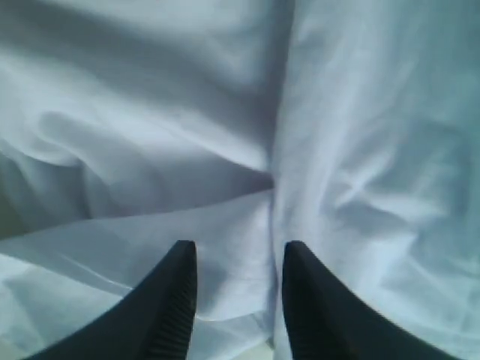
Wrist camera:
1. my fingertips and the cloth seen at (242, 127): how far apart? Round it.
7 cm
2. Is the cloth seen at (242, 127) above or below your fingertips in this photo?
above
